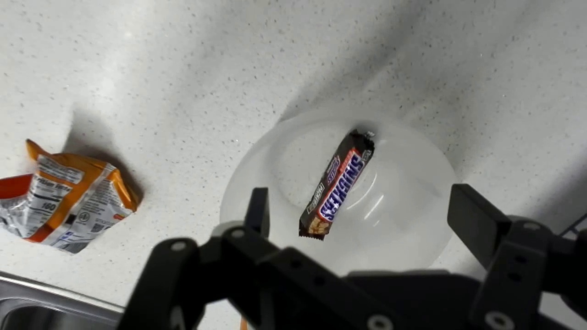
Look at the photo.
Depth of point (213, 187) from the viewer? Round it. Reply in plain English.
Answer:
Seen from the camera, point (213, 187) lies at a depth of 35 centimetres.
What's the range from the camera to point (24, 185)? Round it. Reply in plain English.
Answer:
The distance from the camera to point (24, 185) is 29 centimetres.
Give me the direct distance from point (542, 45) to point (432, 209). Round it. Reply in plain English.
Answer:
The direct distance between point (542, 45) and point (432, 209) works out to 18 centimetres.
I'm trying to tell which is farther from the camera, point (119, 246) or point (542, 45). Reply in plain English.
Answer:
Of point (119, 246) and point (542, 45), the camera is farther from point (119, 246).
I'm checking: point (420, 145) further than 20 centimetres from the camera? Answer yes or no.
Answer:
Yes
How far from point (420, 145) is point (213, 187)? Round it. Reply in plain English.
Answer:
The 3D distance between point (213, 187) and point (420, 145) comes to 21 centimetres.
